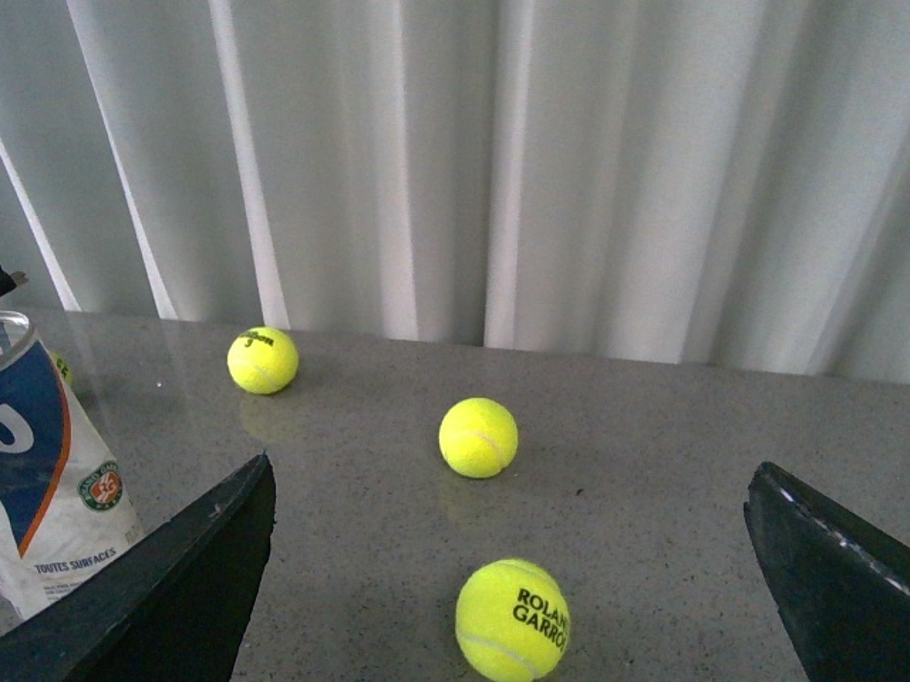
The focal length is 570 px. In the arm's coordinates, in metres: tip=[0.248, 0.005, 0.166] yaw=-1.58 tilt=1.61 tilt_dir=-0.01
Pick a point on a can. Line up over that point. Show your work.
Can: pixel (50, 485)
Spot straight below the gripper: below the image
Error right in the image ~ -0.190 m
Error up in the image ~ 0.111 m
Image right, in the arm's axes = (cos(yaw), sin(yaw)) = (cos(-1.58), sin(-1.58)) = (-0.009, -1.000)
Image up, in the arm's axes = (-sin(yaw), cos(yaw)) = (1.000, -0.009)
Move = error right * image right + error up * image up = -0.190 * (-0.009, -1.000) + 0.111 * (1.000, -0.009) = (0.113, 0.189) m
Target = tip + move = (0.248, 0.005) + (0.113, 0.189) = (0.361, 0.194) m
Distance to move = sqrt(0.113**2 + 0.189**2) = 0.220 m
Lined up already (within 0.02 m)? 0.220 >= 0.02, so no
